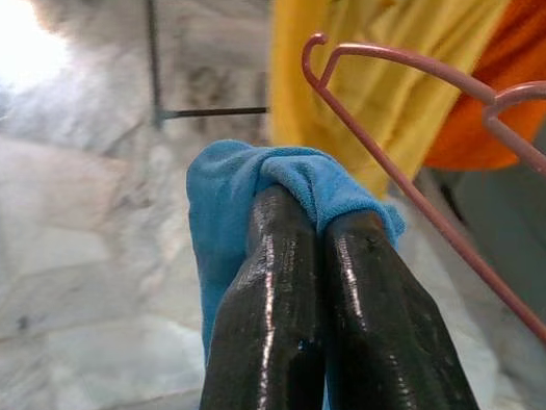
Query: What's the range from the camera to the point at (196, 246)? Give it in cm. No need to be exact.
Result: 13 centimetres.
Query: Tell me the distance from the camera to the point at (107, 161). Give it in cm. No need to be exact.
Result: Estimated at 95 centimetres.
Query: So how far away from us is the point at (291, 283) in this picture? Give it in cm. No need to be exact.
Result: It's about 6 centimetres away.
